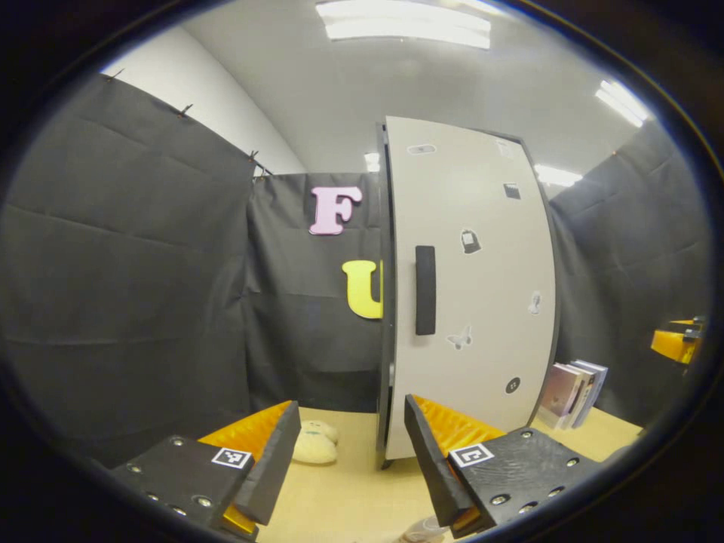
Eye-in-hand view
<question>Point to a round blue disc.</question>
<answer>I can't tell, because I don't see any round blue disc.</answer>
